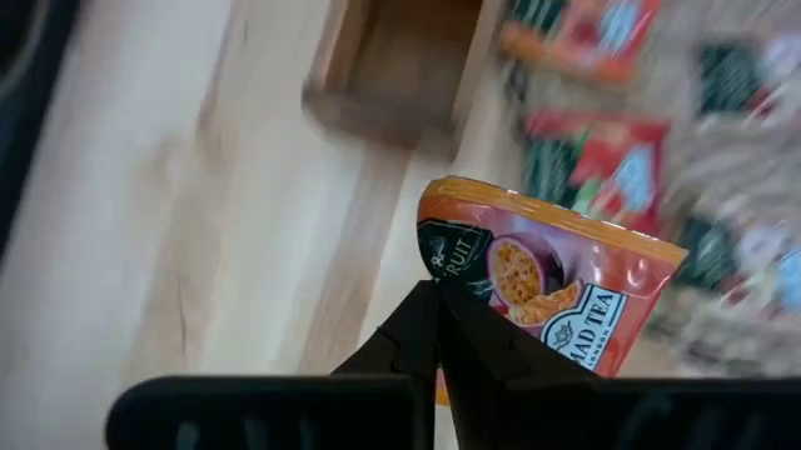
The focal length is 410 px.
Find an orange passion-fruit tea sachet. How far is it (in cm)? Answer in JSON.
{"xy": [568, 273], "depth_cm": 10.7}
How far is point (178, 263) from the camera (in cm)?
24.2
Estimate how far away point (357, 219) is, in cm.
23.7
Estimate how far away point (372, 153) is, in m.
0.24
